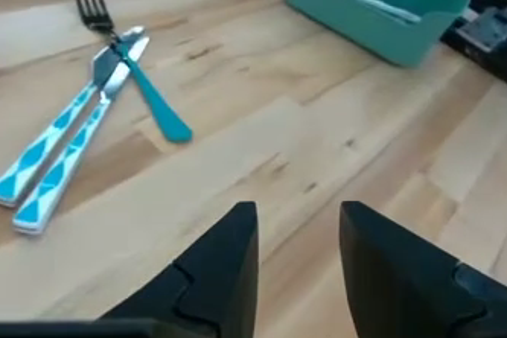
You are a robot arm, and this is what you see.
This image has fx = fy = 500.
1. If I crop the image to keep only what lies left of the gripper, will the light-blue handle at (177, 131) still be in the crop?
yes
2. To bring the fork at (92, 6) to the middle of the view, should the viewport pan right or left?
left
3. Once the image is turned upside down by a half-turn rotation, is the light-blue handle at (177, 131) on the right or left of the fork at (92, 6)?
left
